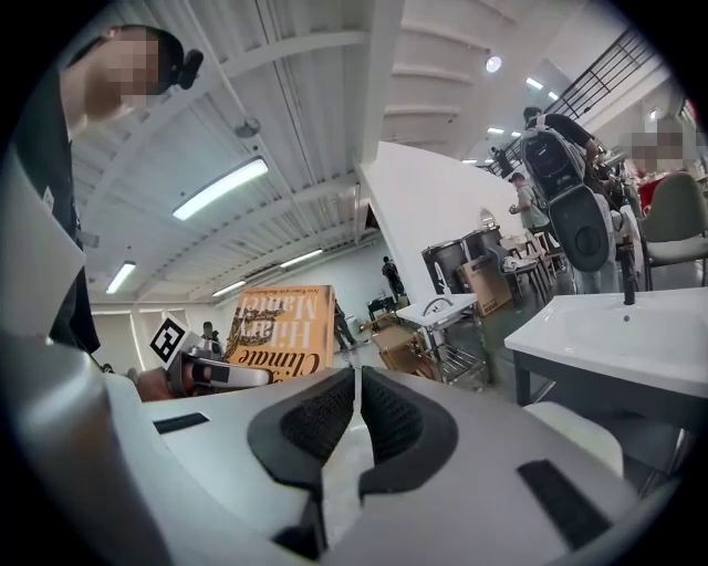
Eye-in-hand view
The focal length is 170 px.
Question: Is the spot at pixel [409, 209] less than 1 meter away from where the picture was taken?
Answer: No

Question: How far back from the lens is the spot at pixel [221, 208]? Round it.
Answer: 1.9 meters

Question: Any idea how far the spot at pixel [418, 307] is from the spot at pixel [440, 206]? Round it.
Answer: 2.3 meters

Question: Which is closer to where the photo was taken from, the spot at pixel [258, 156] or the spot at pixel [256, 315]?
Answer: The spot at pixel [256, 315]

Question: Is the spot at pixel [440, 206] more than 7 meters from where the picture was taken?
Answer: No

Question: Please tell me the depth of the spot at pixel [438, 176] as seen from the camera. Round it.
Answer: 3.0 meters

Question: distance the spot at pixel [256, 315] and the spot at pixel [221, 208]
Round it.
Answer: 2.8 meters

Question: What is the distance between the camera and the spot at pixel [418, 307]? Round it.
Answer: 1.6 meters

